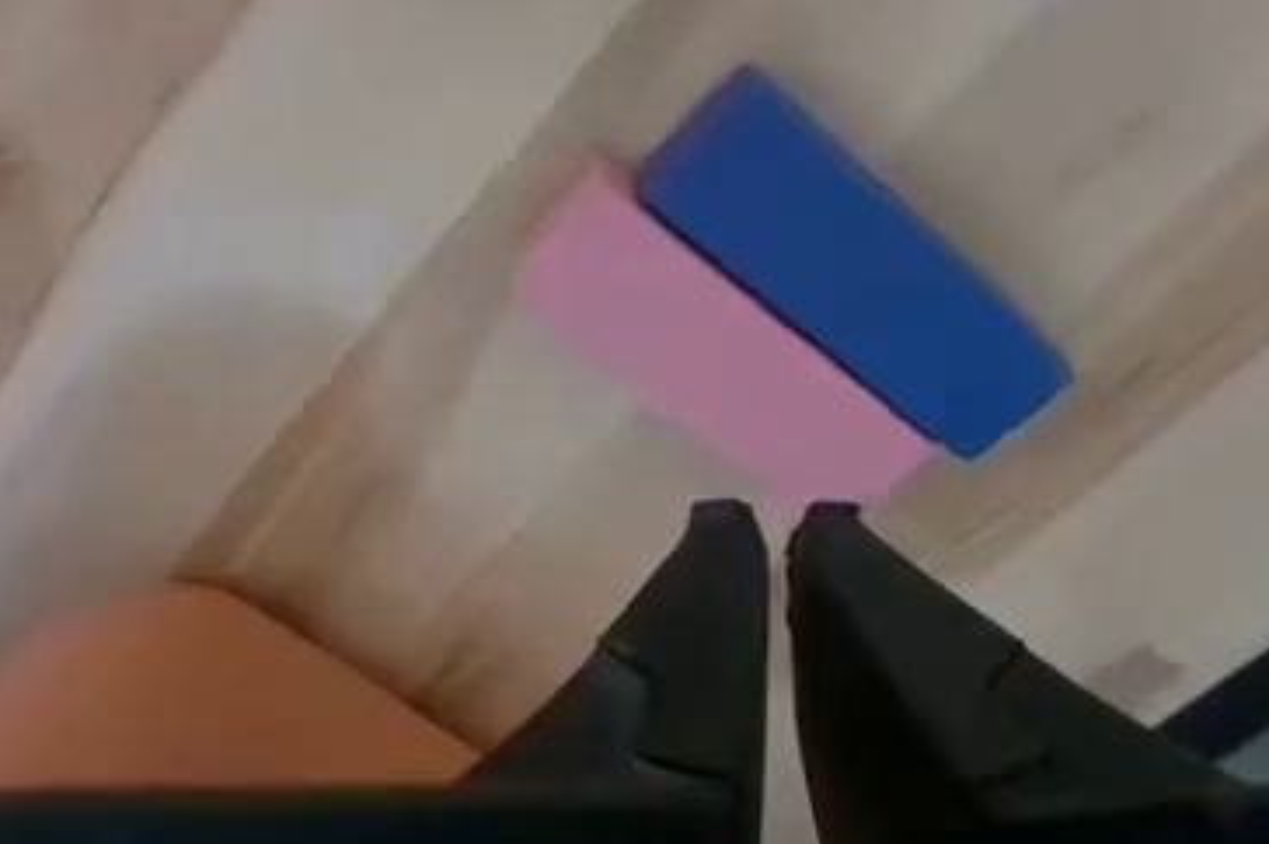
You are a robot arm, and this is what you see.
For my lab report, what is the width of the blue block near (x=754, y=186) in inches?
Close to 1.0in.
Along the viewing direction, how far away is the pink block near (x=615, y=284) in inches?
It's roughly 7.1in from the lens.
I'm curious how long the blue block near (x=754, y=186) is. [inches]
It measures roughly 3.0in.
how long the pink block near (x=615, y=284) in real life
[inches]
It measures roughly 2.9in.
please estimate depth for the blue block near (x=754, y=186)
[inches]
Maybe 6.8in.
